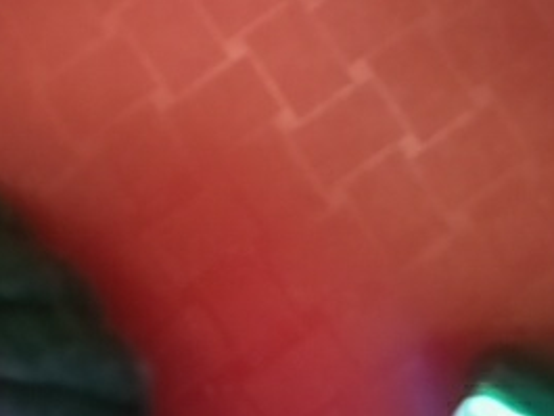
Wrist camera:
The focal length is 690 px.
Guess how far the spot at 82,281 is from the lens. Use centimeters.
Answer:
Roughly 6 cm
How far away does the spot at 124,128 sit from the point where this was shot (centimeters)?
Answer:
Roughly 6 cm
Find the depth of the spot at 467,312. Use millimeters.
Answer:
Roughly 61 mm
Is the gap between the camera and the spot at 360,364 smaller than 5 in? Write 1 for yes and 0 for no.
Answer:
1
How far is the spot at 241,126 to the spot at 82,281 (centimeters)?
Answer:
Roughly 2 cm
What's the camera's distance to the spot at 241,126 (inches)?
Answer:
Roughly 2 in
